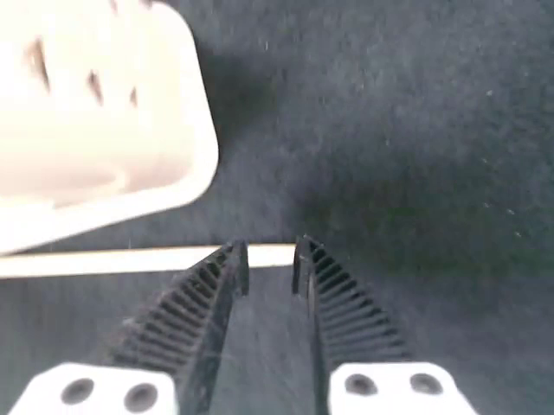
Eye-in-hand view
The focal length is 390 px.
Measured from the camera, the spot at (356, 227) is 13.4 cm away.
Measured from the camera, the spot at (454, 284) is 12.8 cm away.
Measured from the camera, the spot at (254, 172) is 14.1 cm away.
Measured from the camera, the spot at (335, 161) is 13.4 cm away.
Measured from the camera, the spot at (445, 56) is 12.4 cm away.
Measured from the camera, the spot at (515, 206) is 12.2 cm away.
